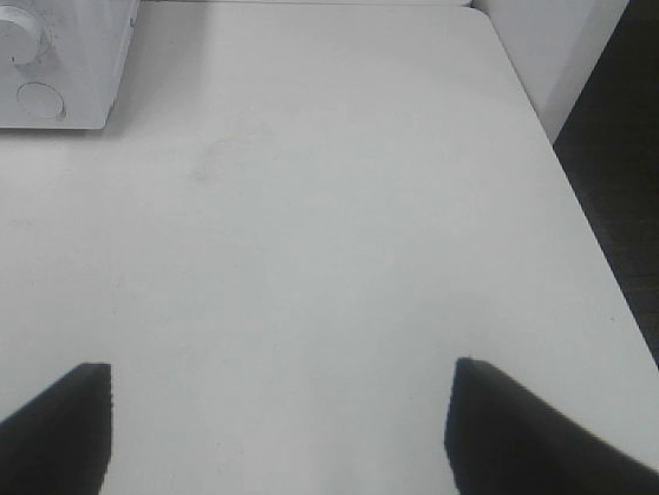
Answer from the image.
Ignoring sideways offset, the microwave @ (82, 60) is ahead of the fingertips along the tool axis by 36.9 centimeters.
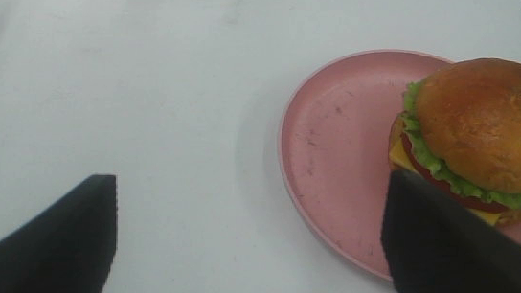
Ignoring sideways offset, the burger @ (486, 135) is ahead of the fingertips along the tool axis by 16.8 centimeters.
